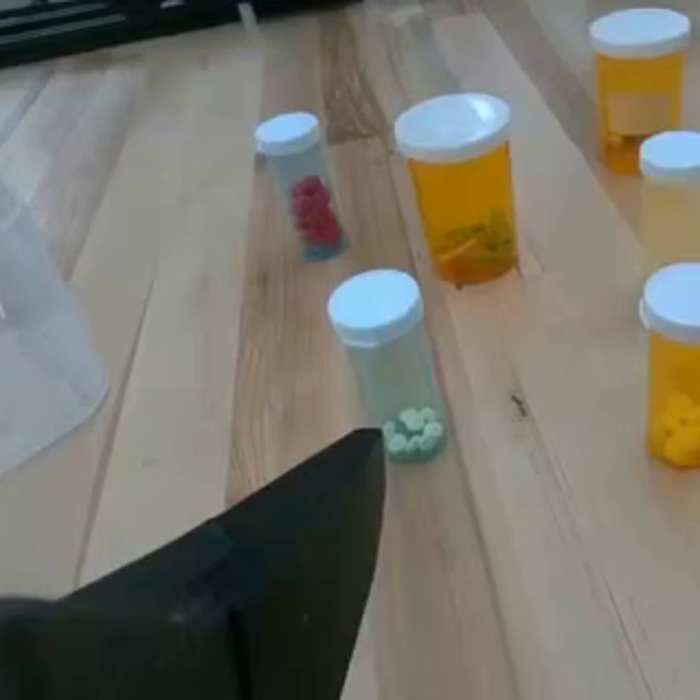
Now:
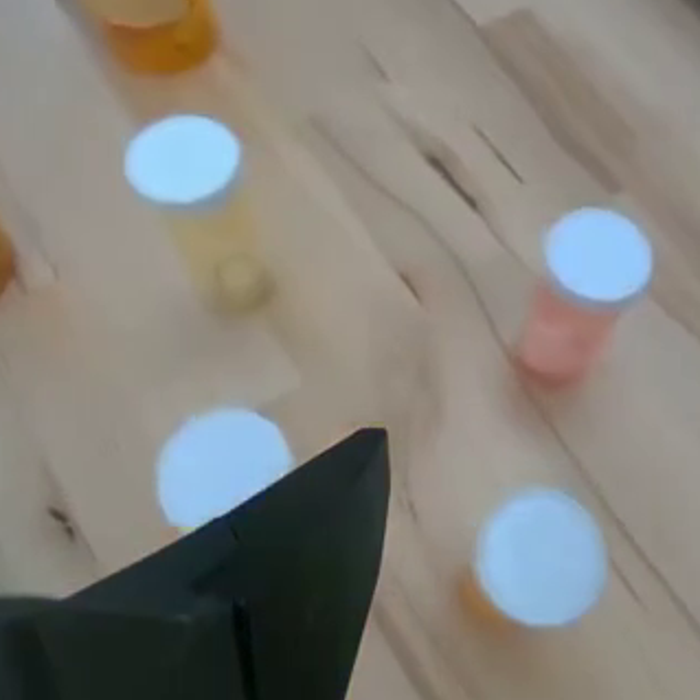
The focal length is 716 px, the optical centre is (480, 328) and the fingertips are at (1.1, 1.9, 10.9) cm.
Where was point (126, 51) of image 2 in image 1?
[614, 161]
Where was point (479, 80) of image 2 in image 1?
out of view
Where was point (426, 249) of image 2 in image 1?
out of view
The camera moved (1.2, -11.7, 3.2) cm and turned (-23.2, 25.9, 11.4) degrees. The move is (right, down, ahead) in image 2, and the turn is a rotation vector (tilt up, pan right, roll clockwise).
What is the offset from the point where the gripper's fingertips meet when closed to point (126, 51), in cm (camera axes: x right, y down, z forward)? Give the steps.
Same point in image 1: (614, 161)
Lens distortion: small
With the camera's turn undone = (614, 161) rotated by (23.2, -25.9, -11.4) degrees = (193, -209)
Shift in y = -209 - 51 = -260 px
Pixels from centre = -209 - 328 = -537 px
Depth = (focal length × move down - pixels from centre × move ahead) / shift = (716 × (-11.7) - (-537) × 3.2) / (-260) = (-8377.2 - (-1718.4)) / (-260) = -6658.8 / (-260) = 25.6 cm
Right of the camera ≈ -12.8 cm
Down from the camera ≈ -10.0 cm
Offset = (right, down, depth) - fingertips = (-12.8, -10.0, 25.6) - (1.1, 1.9, 10.9) = (-13.9, -11.9, 14.7) cm
Would closing now pinch that exact spot? no
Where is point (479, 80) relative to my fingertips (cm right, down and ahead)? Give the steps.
Same point in image 1: out of view, so can't triangulate
Depth by eye ≈ 28.0 cm
Right of the camera = (x - centre x) × depth / focal length = (479 - 480) × 28.0 / 716 = 0.0 cm
Down from the camera = (y - centre y) × depth / focal length = (80 - 328) × 28.0 / 716 = -9.7 cm
Offset = (right, down, depth) - fingertips = (0.0, -9.7, 28.0) - (1.1, 1.9, 10.9) = (-1.1, -11.6, 17.1) cm
Would closing now pinch that exact spot? no
